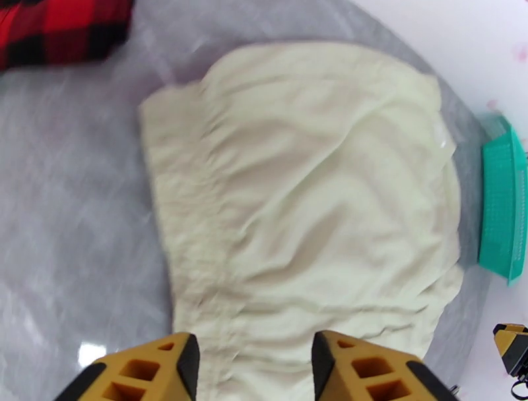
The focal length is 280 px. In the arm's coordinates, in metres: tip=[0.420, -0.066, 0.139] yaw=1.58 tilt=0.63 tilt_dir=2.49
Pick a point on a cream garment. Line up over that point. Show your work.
Cream garment: at (305, 184)
Going straight down, the gripper lands at: (189, 268)
Offset right in the picture ≈ 0.106 m
Offset up in the picture ≈ 0.069 m
Picture right, in the arm's axes = (cos(yaw), sin(yaw)) = (cos(1.58), sin(1.58)) = (-0.009, 1.000)
Picture up, in the arm's axes = (-sin(yaw), cos(yaw)) = (-1.000, -0.009)
Move = offset right × picture right + offset up × picture up = 0.106 × (-0.009, 1.000) + 0.069 × (-1.000, -0.009) = (-0.070, 0.105) m
New position = tip + move = (0.420, -0.066) + (-0.070, 0.105) = (0.350, 0.039) m
Length of the move = √((-0.070)² + 0.105²) = 0.126 m
Already lined up (within 0.02 m)? 0.126 ≥ 0.02, so no
